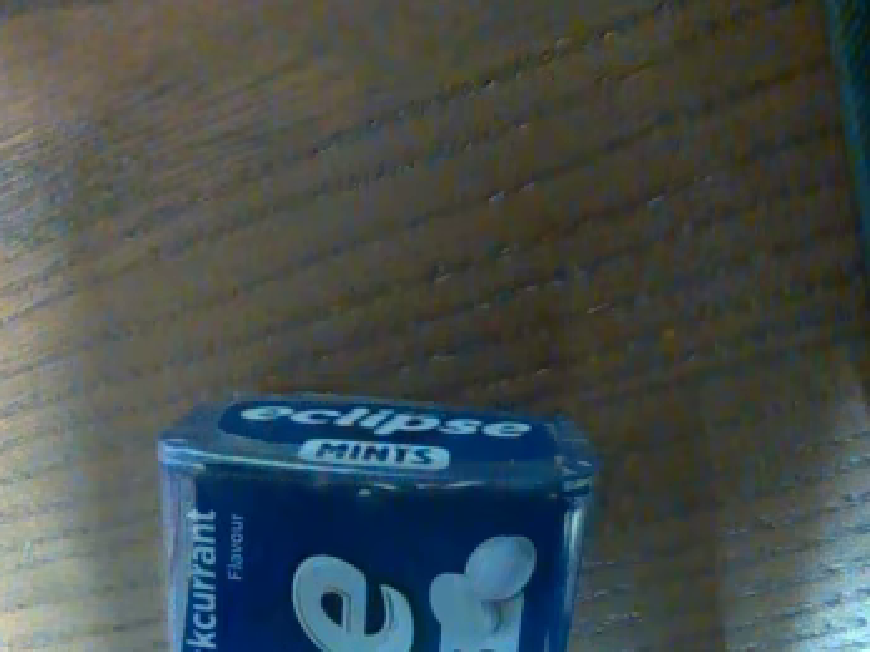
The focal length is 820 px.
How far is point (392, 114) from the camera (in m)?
0.082
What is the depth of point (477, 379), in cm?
8.9
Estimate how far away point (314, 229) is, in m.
0.086
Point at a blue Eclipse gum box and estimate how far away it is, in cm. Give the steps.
Pixel: (374, 517)
Opposite edges: (174, 649), (565, 649)
Size in pixels = 565 - 174 = 391 px
Real size ≈ 3.5 cm
Distance from the camera = focal length × real size / size in pixels = 820 × 3.5 / 391 = 7.3 cm
